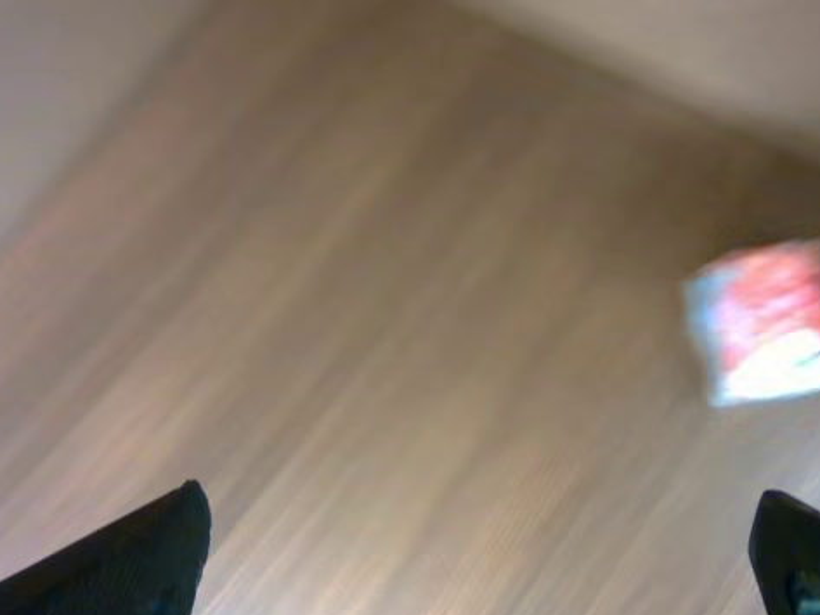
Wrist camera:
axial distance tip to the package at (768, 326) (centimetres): 18.2
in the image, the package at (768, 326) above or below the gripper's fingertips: above
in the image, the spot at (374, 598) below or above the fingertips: below
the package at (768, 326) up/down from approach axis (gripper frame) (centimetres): down: 5.3
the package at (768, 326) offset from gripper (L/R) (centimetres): right: 14.4
